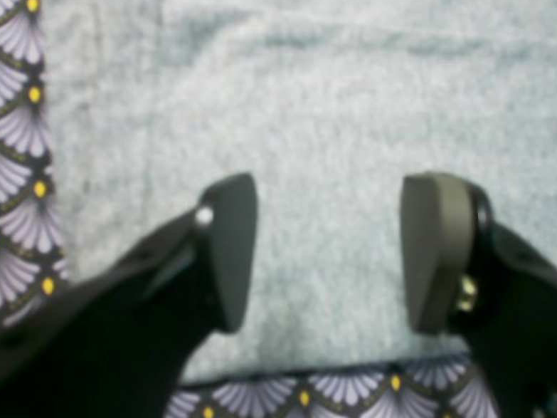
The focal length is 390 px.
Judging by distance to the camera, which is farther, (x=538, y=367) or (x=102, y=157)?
(x=102, y=157)

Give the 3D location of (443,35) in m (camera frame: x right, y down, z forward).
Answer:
(0.073, -0.077, 0.165)

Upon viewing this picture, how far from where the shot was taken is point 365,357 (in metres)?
0.151

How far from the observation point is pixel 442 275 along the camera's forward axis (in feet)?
0.264

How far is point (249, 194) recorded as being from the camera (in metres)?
0.112

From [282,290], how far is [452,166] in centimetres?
9.0

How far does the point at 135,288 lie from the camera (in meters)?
0.075

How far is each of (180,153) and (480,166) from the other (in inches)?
5.02

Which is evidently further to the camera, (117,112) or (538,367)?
(117,112)

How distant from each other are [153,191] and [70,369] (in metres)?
0.111

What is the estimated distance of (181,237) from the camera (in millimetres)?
88

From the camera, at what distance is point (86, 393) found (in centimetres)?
6.5

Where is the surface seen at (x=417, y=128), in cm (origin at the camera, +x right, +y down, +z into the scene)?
(6.1, -3.5, 16.2)

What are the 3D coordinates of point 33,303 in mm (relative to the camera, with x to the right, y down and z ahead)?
(-97, 38, 168)

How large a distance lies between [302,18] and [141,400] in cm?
15.6

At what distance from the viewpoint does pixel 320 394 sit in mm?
158

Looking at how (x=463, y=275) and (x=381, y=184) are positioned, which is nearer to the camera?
(x=463, y=275)

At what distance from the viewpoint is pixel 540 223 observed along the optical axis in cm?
15.3

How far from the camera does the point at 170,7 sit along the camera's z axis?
17.6 centimetres

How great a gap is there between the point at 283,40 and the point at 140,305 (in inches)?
5.27

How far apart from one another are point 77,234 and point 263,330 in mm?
83
